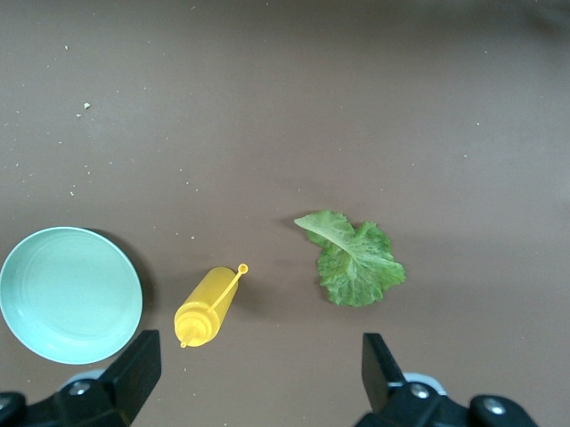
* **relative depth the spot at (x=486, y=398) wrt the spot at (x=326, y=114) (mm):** -364
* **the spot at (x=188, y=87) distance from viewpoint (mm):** 460
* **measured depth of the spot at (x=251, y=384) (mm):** 516
